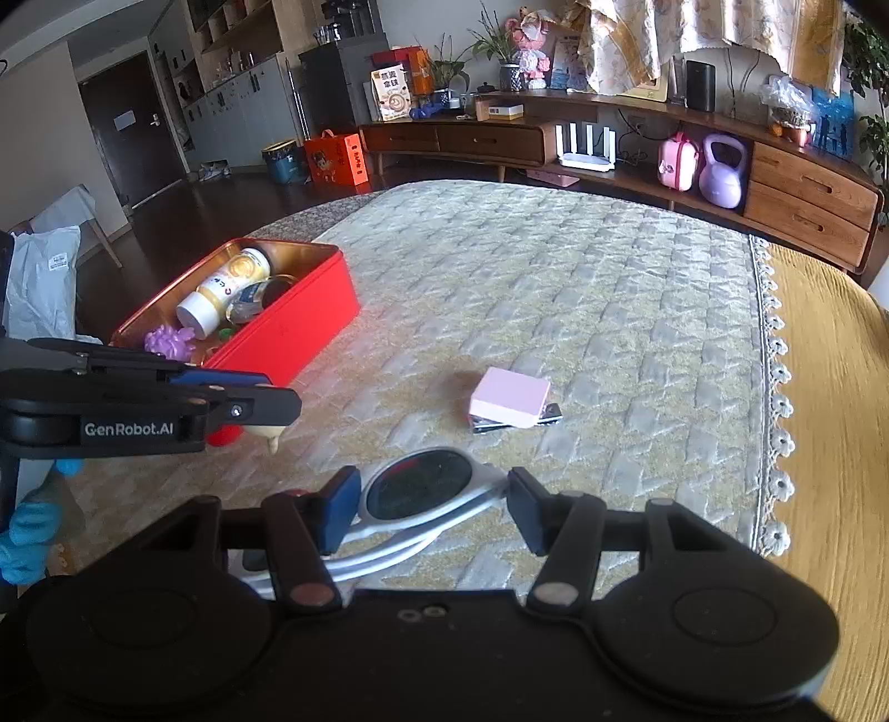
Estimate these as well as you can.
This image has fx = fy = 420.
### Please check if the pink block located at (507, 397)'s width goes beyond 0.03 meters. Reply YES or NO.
YES

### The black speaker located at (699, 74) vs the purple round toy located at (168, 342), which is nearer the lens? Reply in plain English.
It looks like the purple round toy is nearer.

